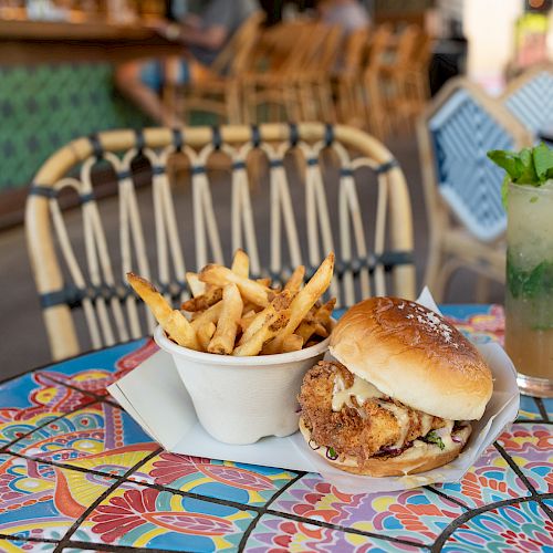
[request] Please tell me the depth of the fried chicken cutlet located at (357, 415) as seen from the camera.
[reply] Roughly 0.725 m.
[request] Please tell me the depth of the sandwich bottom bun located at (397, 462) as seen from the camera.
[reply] Roughly 0.711 m.
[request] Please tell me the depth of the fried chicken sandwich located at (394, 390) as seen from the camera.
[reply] Roughly 0.720 m.
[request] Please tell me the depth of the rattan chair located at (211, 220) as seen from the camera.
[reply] Roughly 1.262 m.
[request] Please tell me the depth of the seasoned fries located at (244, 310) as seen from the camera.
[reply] Roughly 0.827 m.
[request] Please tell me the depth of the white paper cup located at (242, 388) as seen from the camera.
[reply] Roughly 0.747 m.
